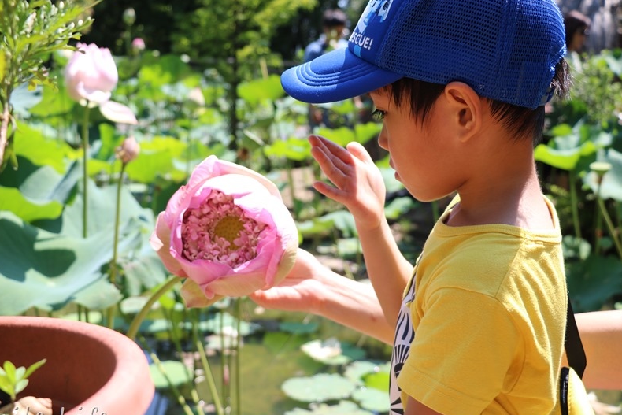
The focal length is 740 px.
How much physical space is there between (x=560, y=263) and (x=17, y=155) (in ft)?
4.32

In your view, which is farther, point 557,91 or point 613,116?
point 613,116

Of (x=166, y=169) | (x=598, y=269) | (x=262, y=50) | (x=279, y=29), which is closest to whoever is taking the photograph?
(x=166, y=169)

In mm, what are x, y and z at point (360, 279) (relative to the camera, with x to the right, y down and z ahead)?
(235, 342, 3536)

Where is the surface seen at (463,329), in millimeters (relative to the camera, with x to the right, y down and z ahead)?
(143, 114, 693)

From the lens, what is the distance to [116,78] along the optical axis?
55.2 inches

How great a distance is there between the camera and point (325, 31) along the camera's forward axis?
5.18 m

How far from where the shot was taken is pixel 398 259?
102 cm

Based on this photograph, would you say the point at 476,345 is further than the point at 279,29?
No

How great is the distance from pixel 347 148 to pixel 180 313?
1533 millimetres

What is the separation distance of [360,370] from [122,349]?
76.0 inches

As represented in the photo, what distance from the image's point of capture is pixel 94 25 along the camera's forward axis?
10.3 meters

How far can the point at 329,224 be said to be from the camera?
3.01 m

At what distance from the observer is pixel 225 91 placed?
5940 millimetres

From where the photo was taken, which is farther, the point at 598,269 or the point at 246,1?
the point at 246,1

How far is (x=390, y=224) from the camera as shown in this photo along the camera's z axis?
15.2 feet

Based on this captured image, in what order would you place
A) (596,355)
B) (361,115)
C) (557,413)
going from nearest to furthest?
(557,413) < (596,355) < (361,115)

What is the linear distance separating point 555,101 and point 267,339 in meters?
2.22

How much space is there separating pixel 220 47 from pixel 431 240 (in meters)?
6.31

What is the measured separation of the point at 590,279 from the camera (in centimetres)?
294

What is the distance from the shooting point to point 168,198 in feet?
6.94

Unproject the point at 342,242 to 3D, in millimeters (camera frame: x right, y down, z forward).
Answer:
(167, 187, 3989)

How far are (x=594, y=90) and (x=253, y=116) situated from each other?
2.91 metres
